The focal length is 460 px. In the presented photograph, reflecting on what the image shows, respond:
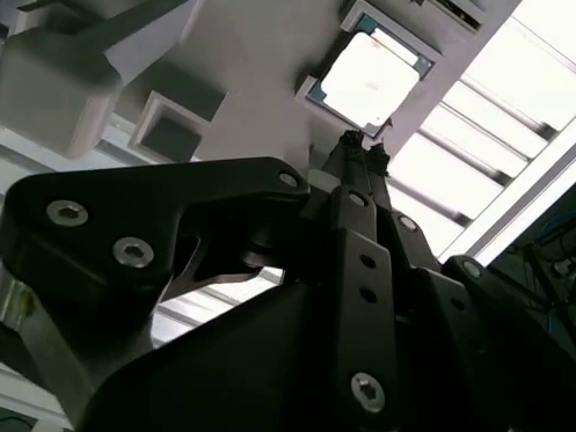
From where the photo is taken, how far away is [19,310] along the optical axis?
8.0 centimetres

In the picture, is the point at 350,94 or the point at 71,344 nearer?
the point at 71,344

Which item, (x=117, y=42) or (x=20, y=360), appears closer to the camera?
(x=20, y=360)

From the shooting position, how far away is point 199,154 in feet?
0.969

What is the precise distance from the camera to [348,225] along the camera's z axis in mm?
106

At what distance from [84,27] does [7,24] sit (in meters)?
0.054

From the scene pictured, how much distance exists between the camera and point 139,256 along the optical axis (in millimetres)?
76

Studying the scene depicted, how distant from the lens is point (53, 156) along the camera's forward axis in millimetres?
313

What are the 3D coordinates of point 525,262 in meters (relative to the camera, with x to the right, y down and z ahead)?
(0.662, 0.130, 1.243)

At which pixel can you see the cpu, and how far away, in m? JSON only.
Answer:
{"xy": [369, 80], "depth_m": 0.244}

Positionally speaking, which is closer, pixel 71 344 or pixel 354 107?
pixel 71 344

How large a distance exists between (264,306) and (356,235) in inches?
1.13

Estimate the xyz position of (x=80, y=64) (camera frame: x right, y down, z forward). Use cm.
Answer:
(-5.8, -4.2, 13.0)

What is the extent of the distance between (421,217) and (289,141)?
109 mm

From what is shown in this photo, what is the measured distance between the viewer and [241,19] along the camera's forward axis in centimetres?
24.6

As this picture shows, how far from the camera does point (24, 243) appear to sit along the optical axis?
7.2cm

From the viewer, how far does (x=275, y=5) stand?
0.789 ft

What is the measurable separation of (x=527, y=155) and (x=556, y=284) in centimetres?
100.3
